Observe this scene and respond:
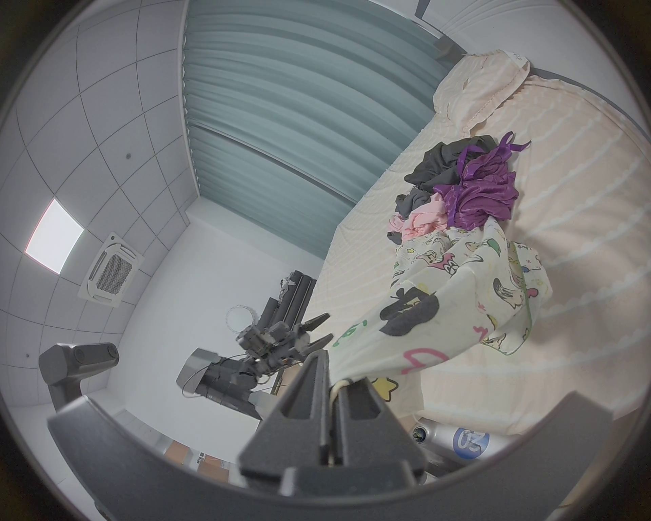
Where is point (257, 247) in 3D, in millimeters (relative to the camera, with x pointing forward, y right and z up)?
(3048, -1213, 245)

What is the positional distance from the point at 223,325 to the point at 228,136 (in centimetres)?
291.1

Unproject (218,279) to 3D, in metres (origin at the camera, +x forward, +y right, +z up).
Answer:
(2.958, -1.970, -0.340)

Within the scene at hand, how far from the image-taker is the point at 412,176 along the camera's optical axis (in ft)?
1.796

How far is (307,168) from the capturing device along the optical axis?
1.832 m

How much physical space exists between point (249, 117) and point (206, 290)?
2.827 m

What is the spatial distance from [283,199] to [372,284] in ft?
6.758

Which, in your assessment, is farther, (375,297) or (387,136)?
(387,136)

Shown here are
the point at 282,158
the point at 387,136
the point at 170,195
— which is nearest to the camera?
the point at 387,136

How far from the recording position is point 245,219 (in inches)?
122.89

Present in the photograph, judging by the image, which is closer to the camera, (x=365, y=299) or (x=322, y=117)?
(x=365, y=299)

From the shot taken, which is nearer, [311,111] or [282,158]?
[311,111]

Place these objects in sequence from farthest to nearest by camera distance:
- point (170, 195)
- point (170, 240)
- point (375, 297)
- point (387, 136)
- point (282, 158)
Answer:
1. point (170, 240)
2. point (170, 195)
3. point (282, 158)
4. point (387, 136)
5. point (375, 297)

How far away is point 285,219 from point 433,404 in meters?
2.777

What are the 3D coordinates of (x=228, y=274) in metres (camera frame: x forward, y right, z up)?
(3.053, -1.816, -0.249)

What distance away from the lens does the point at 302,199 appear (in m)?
2.237

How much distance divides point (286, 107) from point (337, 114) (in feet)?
1.632

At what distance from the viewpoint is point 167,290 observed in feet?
8.295

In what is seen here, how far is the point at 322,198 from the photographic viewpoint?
2.115m

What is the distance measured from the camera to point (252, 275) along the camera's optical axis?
3.208 metres

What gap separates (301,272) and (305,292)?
0.367m

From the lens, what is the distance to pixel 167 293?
8.243 feet

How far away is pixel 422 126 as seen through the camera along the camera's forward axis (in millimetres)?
1080
